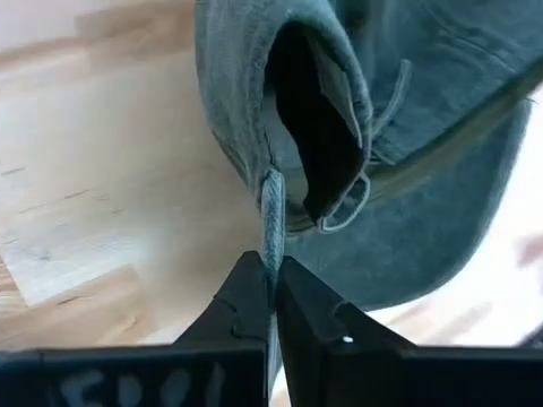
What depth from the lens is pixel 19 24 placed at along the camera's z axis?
5.28 inches

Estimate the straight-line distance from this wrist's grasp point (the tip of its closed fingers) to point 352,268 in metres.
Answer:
0.09

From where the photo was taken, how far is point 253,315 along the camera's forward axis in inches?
2.66

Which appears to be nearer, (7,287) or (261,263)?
(261,263)

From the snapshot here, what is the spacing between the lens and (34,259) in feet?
0.50

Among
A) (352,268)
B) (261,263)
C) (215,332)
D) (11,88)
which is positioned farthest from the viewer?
(352,268)

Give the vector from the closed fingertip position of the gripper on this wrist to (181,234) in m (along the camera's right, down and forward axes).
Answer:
(-0.047, -0.004, 0.077)

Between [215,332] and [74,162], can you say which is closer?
[215,332]

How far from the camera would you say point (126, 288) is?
0.18 metres

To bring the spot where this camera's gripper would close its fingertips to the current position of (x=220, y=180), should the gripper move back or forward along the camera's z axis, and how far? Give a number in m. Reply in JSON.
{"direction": "forward", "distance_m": 0.082}

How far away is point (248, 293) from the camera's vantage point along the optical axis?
7.8cm

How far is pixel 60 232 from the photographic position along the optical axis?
0.514 ft

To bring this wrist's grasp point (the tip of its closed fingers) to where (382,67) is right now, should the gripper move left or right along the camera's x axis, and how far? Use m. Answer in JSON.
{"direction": "right", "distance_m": 0.055}

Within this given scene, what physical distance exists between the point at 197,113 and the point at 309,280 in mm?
119

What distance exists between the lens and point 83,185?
0.16m

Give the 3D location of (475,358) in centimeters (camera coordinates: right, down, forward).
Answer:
(2.0, 1.5, 3.7)

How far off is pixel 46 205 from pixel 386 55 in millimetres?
176

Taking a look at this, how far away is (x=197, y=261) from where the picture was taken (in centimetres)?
19.4

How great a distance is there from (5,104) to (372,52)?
0.17 m

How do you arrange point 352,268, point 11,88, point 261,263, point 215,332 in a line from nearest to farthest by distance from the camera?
point 215,332 < point 261,263 < point 11,88 < point 352,268

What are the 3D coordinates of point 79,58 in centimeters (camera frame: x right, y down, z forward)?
(-8.1, -6.1, 14.7)

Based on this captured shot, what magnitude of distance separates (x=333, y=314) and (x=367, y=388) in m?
0.02

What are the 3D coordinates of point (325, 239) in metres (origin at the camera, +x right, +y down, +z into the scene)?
(0.027, 0.018, 0.190)

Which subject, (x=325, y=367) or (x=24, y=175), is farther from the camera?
(x=24, y=175)

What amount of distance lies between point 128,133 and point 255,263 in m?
0.10

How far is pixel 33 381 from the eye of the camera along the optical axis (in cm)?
3.4
